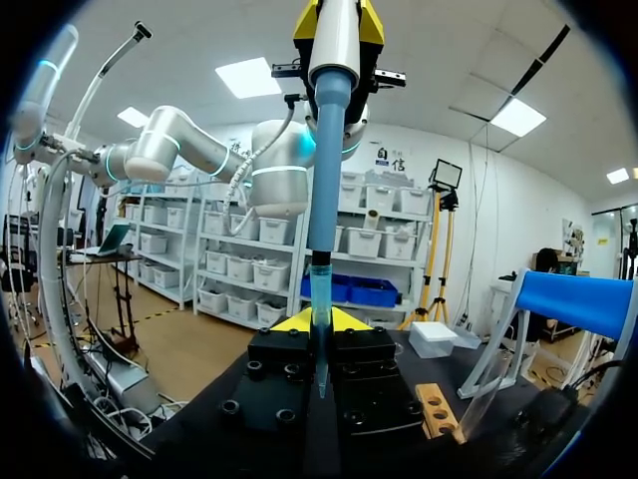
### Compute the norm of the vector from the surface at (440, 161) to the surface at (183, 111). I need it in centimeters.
About 333.8 cm.

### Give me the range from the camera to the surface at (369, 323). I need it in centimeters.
About 190.1 cm.

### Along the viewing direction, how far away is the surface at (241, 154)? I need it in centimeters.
About 261.3 cm.

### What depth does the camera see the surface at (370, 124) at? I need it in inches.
About 94.9 in.

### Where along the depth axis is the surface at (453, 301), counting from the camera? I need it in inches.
About 83.1 in.

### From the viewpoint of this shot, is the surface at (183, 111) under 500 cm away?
Yes.

